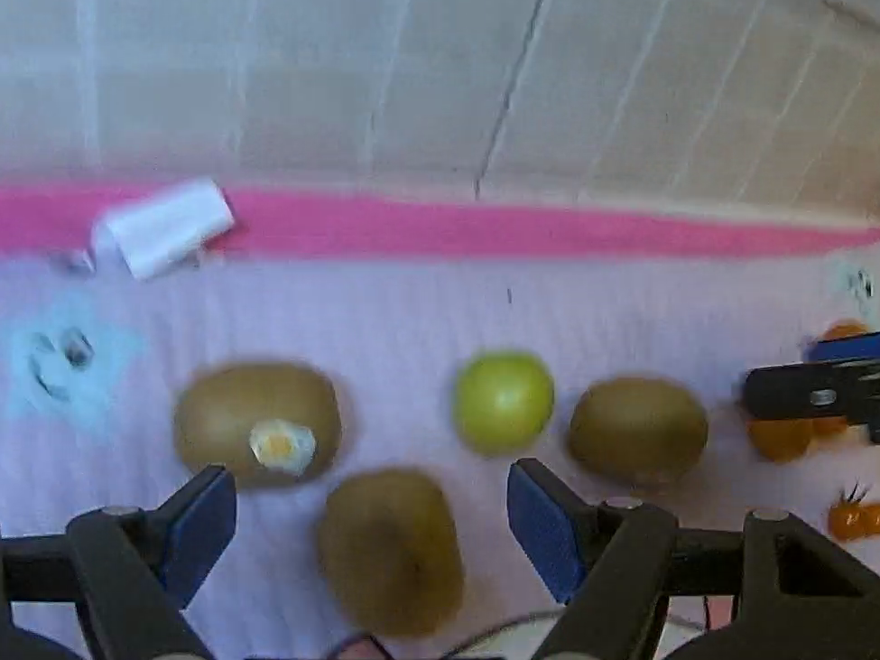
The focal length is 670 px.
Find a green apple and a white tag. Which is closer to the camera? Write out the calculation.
Green apple: at (502, 402), depth ~ 29.0 cm
White tag: at (167, 226), depth ~ 31.9 cm
Compare the depths: 29.0 < 31.9
Closer: green apple
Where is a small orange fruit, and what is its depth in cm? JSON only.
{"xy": [858, 516], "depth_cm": 29.9}
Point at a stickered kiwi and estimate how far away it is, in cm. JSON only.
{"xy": [257, 422], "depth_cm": 25.0}
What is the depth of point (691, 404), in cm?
29.4
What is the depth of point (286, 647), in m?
0.23
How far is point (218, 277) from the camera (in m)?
0.34
